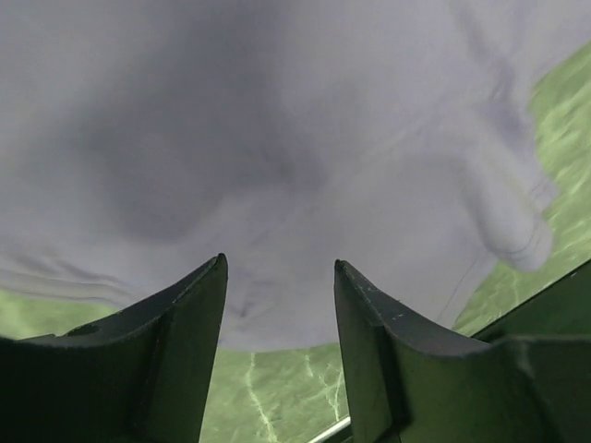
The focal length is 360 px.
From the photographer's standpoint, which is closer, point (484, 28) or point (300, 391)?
point (484, 28)

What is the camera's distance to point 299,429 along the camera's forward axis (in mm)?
307

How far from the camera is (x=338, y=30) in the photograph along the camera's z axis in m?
0.15

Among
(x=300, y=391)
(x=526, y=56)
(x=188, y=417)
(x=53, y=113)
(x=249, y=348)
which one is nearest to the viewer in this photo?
(x=188, y=417)

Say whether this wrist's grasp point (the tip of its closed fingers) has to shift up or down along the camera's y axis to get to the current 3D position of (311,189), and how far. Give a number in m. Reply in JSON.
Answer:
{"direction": "up", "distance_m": 0.036}

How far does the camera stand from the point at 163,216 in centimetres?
17.3

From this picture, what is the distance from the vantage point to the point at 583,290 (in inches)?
12.79

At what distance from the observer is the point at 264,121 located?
16.4 cm

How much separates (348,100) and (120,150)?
10.4 centimetres

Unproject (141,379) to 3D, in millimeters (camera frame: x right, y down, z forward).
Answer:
(-29, 30, 69)

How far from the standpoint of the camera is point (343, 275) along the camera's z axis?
0.408ft

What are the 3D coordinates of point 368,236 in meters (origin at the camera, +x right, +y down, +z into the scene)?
(0.045, 0.008, 0.218)

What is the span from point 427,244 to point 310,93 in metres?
0.13

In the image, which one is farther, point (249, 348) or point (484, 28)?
point (249, 348)

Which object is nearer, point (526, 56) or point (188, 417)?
point (188, 417)

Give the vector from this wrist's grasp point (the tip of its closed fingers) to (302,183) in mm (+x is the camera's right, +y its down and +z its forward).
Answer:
(10, -39, 37)

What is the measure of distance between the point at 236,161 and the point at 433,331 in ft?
0.40

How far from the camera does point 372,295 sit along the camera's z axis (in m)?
0.10

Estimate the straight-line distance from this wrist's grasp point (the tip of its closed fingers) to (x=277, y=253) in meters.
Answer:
0.06

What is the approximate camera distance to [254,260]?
202mm

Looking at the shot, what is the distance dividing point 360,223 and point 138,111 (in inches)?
5.09

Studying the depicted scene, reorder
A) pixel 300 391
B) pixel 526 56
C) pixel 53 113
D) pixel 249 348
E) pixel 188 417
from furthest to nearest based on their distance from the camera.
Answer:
pixel 300 391, pixel 249 348, pixel 526 56, pixel 53 113, pixel 188 417

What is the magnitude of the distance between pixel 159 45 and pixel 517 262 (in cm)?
28.3

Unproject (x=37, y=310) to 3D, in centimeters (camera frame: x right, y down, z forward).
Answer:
(-12.8, 4.3, 17.8)

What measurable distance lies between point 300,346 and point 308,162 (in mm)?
136

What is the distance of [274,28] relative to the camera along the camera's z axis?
145 millimetres

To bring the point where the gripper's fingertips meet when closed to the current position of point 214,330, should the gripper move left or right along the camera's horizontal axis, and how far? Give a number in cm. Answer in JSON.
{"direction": "left", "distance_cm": 2.2}
